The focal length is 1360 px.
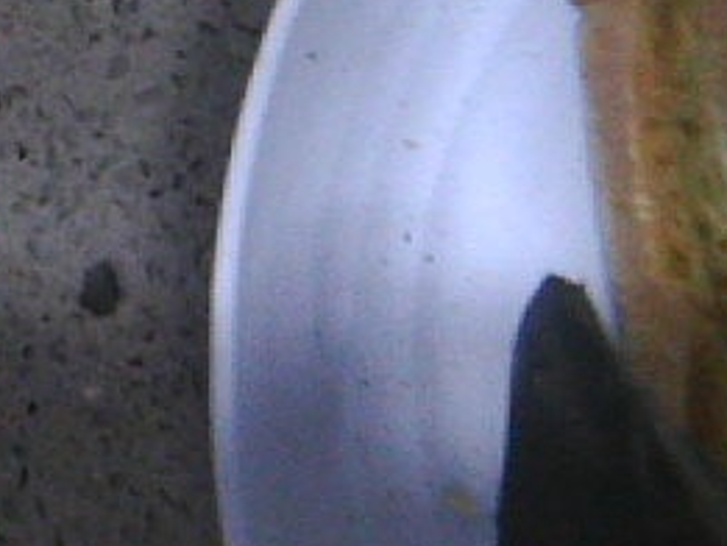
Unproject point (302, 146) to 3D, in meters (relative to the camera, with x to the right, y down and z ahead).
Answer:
(-0.007, -0.015, 0.166)

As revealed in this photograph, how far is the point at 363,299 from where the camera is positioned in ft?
0.59

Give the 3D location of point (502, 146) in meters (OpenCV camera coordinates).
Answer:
(0.019, -0.017, 0.190)

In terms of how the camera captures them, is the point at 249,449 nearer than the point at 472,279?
Yes

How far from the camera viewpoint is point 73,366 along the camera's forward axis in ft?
0.58

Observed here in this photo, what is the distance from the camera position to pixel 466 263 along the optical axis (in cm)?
18.7

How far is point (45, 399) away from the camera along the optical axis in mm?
175

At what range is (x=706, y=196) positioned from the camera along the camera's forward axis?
17.1 cm

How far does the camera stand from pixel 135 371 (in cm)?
17.9

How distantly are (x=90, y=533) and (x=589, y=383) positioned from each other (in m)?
0.09

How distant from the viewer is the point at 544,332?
11.5 cm

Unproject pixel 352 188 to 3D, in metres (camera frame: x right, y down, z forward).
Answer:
(-0.001, -0.011, 0.179)

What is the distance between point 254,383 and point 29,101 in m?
0.05

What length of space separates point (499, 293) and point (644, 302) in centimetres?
1.9

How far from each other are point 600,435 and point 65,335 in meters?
0.09

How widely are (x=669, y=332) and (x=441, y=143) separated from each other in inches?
1.49

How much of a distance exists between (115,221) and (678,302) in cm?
7.1

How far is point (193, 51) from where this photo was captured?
18.4 centimetres

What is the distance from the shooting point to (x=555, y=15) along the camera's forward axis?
0.19m

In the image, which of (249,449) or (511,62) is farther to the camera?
(511,62)
